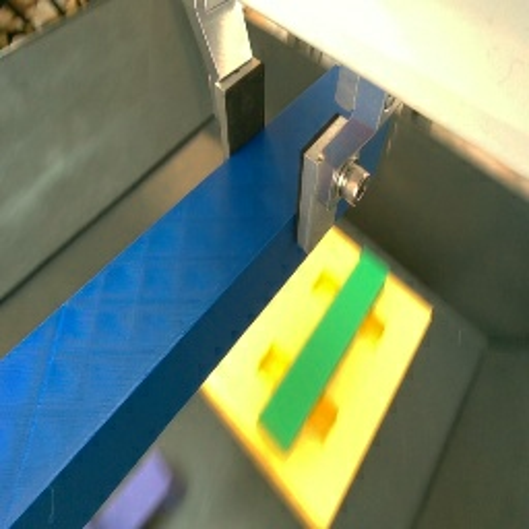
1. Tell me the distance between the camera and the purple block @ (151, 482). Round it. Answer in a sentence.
Judging by eye, the purple block @ (151, 482) is 30 centimetres from the camera.
